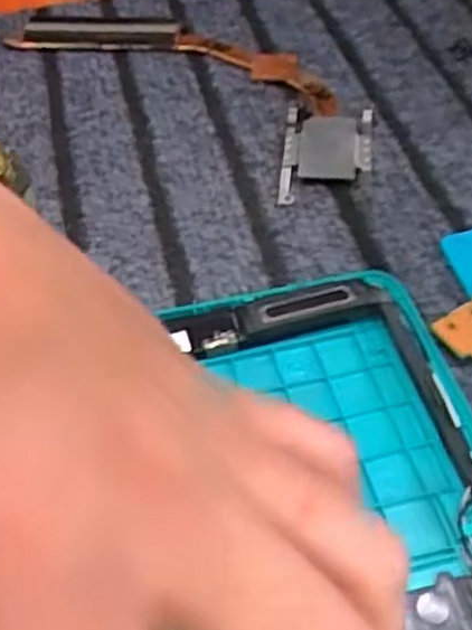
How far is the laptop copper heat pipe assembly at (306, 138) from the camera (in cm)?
36.3
